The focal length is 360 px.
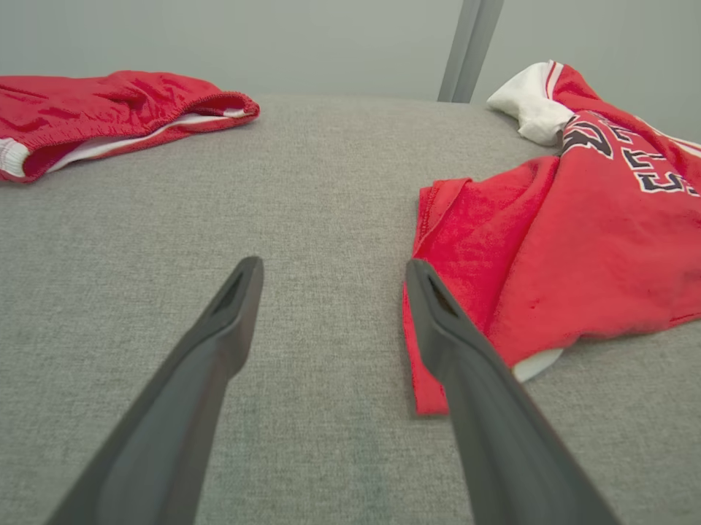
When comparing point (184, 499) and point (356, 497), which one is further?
point (356, 497)

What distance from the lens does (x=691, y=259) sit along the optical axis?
21.6 cm

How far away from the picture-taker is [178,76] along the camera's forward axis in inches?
12.18

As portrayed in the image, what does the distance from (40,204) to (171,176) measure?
88mm

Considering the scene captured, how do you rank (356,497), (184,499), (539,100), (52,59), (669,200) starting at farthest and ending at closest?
1. (52,59)
2. (539,100)
3. (669,200)
4. (356,497)
5. (184,499)

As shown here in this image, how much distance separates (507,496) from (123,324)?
177mm

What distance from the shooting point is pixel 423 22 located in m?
0.629

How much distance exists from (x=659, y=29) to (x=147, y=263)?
0.960m

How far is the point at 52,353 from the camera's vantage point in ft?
0.507

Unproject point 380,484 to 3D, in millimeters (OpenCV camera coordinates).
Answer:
(12, 88, 145)

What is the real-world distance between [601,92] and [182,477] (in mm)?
972

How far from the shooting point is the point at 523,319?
6.75 inches

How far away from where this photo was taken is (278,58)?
63.6cm

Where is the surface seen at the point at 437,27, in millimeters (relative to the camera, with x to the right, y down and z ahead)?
(157, -423, 637)

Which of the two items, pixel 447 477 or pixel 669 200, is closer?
pixel 447 477

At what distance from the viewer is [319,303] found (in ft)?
0.626

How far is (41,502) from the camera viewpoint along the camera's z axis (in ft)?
0.398

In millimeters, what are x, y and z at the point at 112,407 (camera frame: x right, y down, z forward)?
(-102, 62, 144)

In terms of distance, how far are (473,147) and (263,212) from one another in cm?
20.5

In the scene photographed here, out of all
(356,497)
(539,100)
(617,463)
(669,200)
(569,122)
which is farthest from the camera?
(539,100)

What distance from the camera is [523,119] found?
1.175 feet

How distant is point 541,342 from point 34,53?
87.3cm

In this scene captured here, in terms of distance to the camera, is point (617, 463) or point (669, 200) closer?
point (617, 463)
